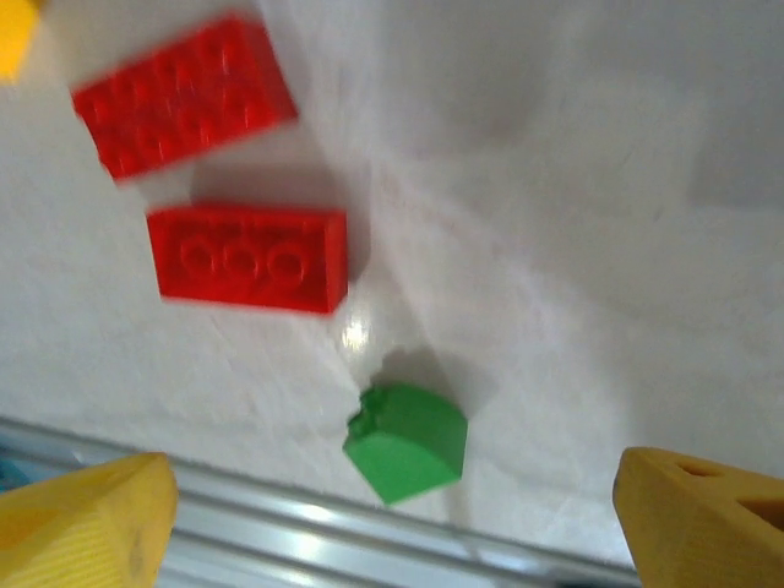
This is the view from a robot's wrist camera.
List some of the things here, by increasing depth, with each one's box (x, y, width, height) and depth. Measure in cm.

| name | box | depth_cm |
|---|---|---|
| red toy brick | [72, 13, 226, 167] | 13.9 |
| red toy brick | [147, 205, 201, 109] | 15.7 |
| green toy block | [343, 383, 125, 123] | 15.9 |

